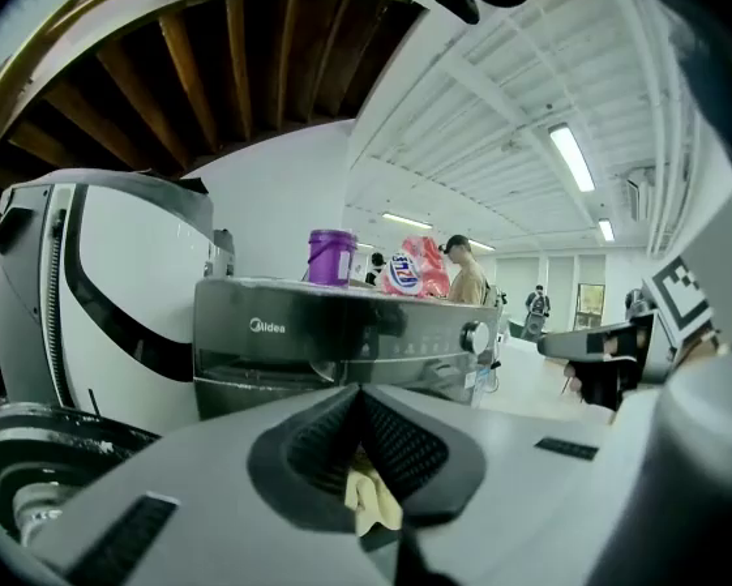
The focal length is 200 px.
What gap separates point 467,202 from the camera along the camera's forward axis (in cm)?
303.8

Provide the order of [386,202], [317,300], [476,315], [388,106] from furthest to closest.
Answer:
[386,202]
[388,106]
[476,315]
[317,300]

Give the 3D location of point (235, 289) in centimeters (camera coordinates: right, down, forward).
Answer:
(-16.3, -0.4, 21.6)

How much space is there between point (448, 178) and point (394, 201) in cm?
118.4

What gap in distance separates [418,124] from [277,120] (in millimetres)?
1386

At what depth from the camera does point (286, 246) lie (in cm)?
147.2

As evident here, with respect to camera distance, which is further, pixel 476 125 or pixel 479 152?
pixel 479 152

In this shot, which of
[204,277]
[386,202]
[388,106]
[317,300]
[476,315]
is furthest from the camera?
[386,202]

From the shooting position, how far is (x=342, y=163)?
1606 mm

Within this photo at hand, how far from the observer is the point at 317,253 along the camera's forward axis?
1.899 ft

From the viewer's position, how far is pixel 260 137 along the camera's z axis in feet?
3.99

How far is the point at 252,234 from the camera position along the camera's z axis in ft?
4.38

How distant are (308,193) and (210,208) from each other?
3.809ft

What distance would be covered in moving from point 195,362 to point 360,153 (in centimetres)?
242.7

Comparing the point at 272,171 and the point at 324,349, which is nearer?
the point at 324,349

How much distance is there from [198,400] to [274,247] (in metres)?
1.42

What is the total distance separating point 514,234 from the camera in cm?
379.8

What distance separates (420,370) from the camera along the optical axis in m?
0.32

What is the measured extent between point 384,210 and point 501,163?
8.004 ft

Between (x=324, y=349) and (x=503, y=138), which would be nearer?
(x=324, y=349)

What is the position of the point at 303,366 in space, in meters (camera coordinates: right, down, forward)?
(-0.083, 0.098, 0.246)

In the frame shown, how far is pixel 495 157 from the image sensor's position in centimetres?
180.5

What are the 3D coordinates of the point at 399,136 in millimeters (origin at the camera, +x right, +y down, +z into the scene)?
(405, -1759, 1843)
